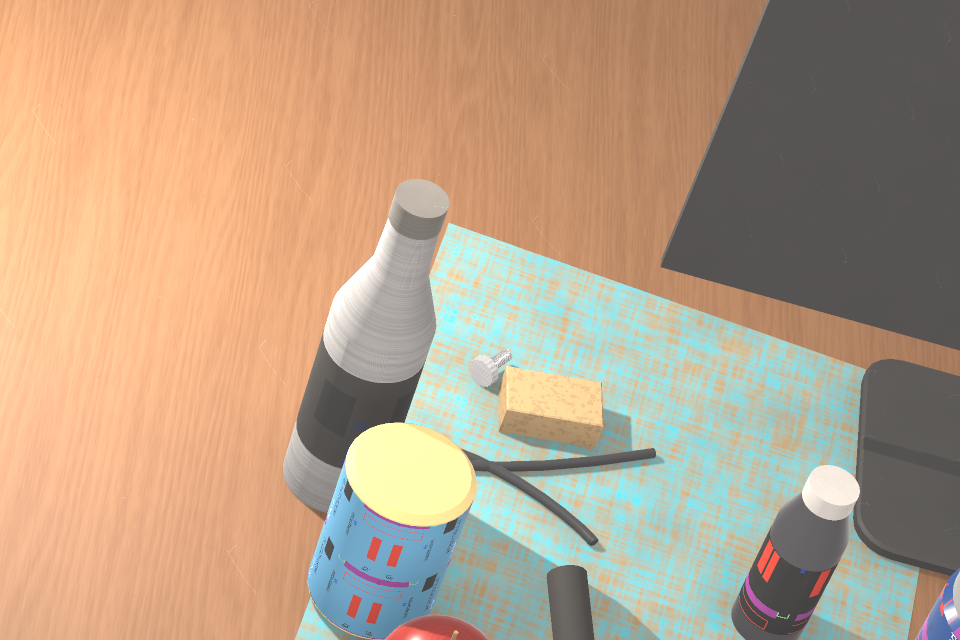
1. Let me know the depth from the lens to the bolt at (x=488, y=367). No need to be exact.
1.9 m from the camera.
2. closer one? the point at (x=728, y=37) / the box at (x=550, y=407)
The box at (x=550, y=407) is nearer.
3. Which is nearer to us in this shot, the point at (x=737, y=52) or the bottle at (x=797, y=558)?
The bottle at (x=797, y=558) is closer.
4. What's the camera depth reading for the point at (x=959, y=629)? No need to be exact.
Roughly 1.7 m.
